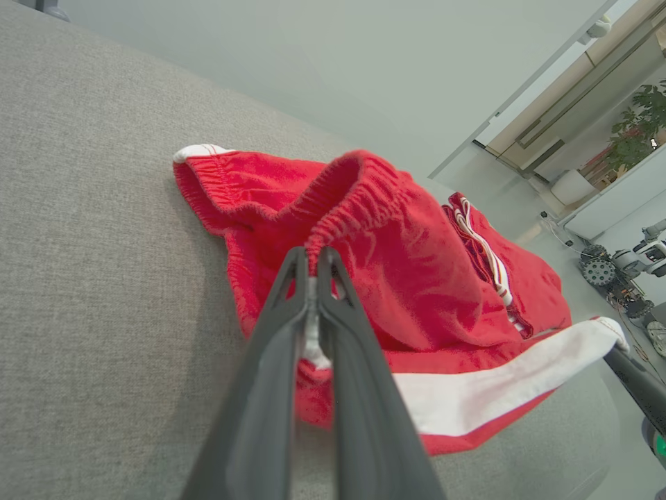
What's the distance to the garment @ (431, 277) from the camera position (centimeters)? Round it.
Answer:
18 centimeters.
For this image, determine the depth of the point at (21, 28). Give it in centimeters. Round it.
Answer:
21 centimeters.
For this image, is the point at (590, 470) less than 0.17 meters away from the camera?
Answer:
No.
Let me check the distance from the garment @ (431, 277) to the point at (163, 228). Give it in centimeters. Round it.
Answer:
15 centimeters.
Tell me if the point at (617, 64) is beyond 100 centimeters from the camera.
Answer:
Yes.
